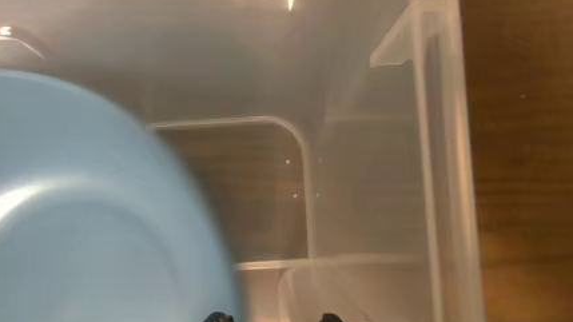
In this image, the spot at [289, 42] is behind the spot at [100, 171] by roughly 3.0 in.
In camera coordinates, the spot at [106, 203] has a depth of 5.5 in.
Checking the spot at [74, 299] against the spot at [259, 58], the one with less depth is the spot at [74, 299].
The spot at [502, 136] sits 8.3 in from the camera.
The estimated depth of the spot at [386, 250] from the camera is 7.2 in.
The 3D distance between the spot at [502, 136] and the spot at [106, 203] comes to 7.1 in.
